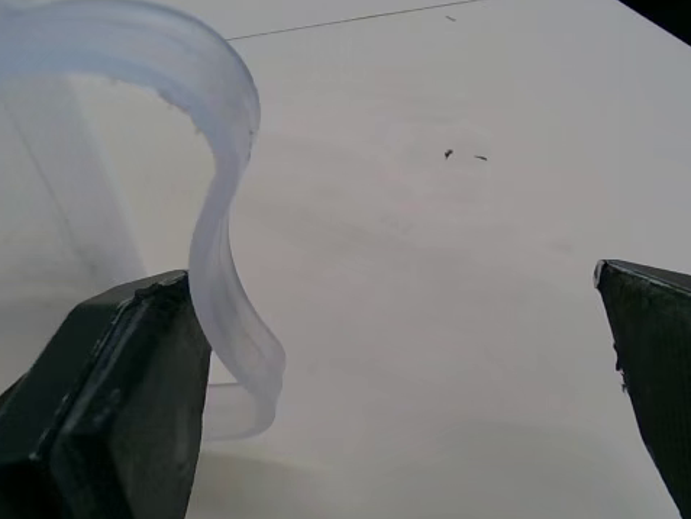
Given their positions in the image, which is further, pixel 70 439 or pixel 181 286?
pixel 181 286

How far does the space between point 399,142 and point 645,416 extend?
0.163m

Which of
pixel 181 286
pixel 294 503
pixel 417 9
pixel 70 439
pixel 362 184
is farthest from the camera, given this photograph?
pixel 417 9

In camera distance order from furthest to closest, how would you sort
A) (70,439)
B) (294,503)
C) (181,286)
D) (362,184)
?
1. (362,184)
2. (294,503)
3. (181,286)
4. (70,439)

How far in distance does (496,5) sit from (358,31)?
8.3cm

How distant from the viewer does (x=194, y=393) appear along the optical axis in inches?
3.29

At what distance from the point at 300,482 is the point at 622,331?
74 millimetres

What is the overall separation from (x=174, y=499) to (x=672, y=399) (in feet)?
0.222

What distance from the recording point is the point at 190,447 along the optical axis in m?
0.079

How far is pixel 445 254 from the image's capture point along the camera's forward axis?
18.4cm

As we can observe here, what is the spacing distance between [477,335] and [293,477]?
6.4 cm

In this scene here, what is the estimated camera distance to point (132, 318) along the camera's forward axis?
0.233 feet

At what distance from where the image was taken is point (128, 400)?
63mm

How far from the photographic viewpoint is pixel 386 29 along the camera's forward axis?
288 mm

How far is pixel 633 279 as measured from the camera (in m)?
0.087

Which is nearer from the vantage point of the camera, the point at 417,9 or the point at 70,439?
the point at 70,439

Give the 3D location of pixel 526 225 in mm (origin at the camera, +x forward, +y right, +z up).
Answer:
(193, 62, 12)

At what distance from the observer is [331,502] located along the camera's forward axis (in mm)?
120

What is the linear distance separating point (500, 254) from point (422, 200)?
0.037 m

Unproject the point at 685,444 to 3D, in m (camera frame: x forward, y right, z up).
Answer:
(0.071, 0.045, -0.024)

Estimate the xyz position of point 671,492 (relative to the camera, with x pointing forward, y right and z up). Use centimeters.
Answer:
(7.5, 4.5, -3.2)

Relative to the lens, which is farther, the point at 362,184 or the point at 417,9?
the point at 417,9

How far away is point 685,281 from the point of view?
7.7cm
